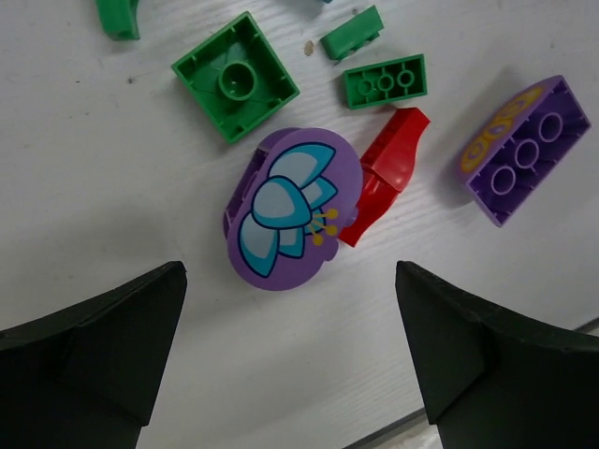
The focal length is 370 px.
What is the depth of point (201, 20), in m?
0.137
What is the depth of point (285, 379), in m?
0.188
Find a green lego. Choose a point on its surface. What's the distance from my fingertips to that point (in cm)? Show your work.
Where the fingertips would meet: at (287, 269), depth ≈ 14.9 cm
Green lego: at (234, 74), depth ≈ 13.0 cm
Forward = object depth - fingertip depth = 13.0 - 14.9 = -1.9 cm
Right of the fingertips ≈ -1.8 cm
Down from the fingertips ≈ -7.2 cm
Distance = √(forward² + right² + down²) = √((-1.9)² + (-1.8)² + (-7.2)²) = 7.7 cm
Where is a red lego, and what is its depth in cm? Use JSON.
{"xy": [389, 159], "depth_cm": 15.5}
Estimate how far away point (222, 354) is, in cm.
17.5
